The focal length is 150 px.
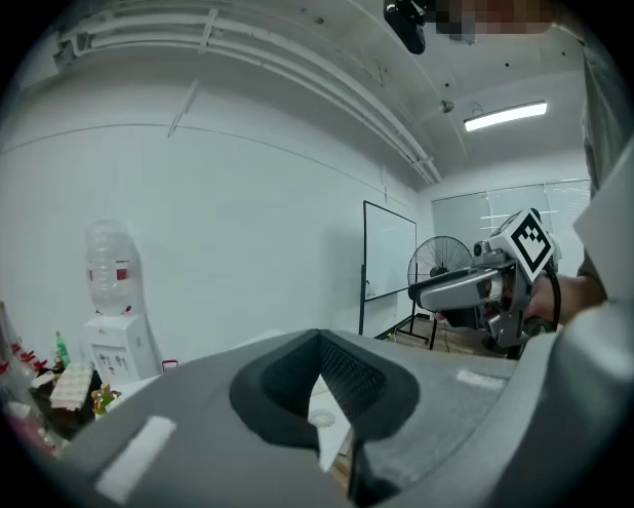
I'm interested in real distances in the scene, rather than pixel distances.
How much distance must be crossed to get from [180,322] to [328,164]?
1.82 m

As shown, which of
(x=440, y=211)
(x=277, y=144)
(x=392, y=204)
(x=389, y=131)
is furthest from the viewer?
(x=440, y=211)

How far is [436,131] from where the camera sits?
194.4 cm

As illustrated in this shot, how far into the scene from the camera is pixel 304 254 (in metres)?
1.27

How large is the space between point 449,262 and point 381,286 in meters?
0.73

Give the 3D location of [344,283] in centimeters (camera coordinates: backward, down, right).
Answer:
(-150.0, 29.4, 26.8)

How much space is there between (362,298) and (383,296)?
0.27 metres

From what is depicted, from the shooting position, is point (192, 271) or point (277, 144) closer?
point (192, 271)

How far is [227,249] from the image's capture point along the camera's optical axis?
0.95 meters

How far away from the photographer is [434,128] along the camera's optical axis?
1895 millimetres

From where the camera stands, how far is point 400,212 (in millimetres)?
2198

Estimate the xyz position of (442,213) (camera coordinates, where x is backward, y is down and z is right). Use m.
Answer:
(-2.269, -0.705, 2.229)

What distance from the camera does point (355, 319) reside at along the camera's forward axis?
157.3 cm

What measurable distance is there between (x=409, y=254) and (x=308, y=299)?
1.32m

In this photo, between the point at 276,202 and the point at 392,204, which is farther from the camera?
the point at 392,204

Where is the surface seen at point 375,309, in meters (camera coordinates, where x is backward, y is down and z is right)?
(-1.770, 0.678, 0.719)

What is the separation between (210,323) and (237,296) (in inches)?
10.39

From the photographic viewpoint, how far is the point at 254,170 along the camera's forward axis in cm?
104.0

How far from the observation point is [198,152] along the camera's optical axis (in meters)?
0.80

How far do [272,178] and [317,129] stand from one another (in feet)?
2.79

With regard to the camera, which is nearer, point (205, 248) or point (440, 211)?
point (205, 248)

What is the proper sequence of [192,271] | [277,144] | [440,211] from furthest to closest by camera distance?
1. [440,211]
2. [277,144]
3. [192,271]

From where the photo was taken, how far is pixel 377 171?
1.92 meters
